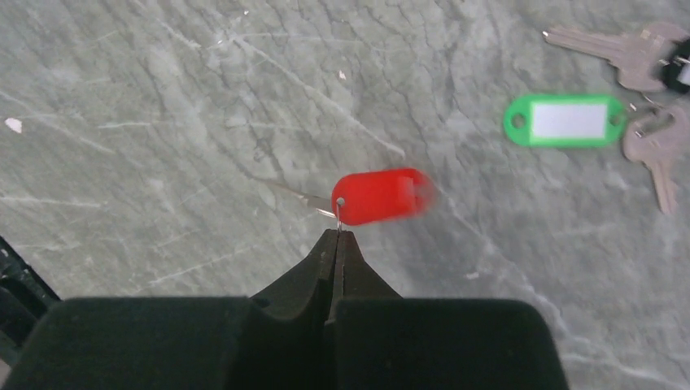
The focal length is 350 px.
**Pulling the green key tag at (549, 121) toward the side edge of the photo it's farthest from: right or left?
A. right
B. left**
B

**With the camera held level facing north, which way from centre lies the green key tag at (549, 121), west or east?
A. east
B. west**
A

